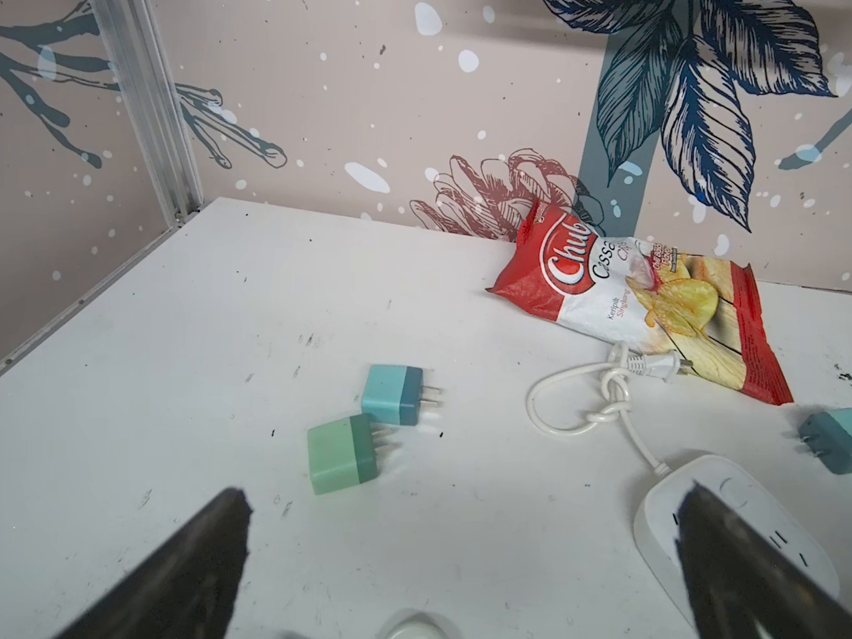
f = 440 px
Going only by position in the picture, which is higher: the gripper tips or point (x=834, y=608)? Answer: The gripper tips.
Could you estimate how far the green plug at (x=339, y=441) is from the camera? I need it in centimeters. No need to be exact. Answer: 32 centimetres.
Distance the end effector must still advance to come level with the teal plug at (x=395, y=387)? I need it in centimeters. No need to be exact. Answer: 22 centimetres.
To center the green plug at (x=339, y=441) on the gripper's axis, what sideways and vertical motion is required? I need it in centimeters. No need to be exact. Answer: 9 centimetres left, then 17 centimetres down.
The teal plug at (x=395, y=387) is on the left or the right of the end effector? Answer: Left.
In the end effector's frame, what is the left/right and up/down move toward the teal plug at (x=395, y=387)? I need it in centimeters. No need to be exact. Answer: 5 centimetres left, then 16 centimetres down.
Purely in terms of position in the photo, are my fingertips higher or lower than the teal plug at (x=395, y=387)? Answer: Lower.
